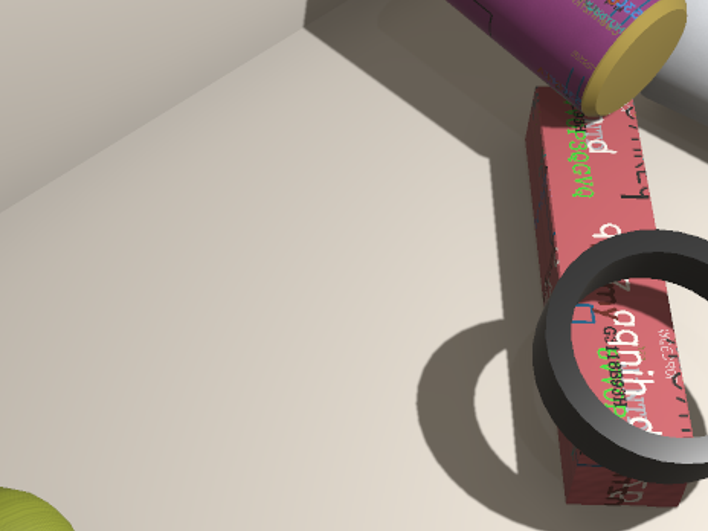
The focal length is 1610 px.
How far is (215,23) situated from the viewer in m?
0.761

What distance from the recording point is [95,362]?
67.4 centimetres

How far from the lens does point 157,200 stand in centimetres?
73.5

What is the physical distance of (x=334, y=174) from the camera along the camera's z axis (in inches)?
29.62

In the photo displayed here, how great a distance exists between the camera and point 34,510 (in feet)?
1.829

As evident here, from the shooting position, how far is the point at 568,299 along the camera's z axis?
0.614m

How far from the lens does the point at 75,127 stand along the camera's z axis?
72.8 cm

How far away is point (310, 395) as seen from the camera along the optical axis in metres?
0.669

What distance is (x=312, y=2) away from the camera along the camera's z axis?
0.810 meters
